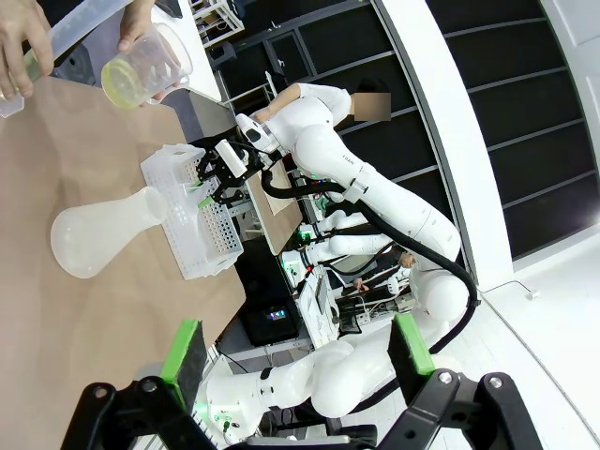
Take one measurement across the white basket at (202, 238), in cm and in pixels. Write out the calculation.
Actual span ≈ 29.2 cm
Edge pixels: (166, 145), (216, 273)
Span in pixels = √((216 − 166)² + (273 − 145)²) = 137 px
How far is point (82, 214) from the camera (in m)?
0.38
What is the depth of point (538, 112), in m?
3.66
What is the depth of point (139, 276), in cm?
54.4
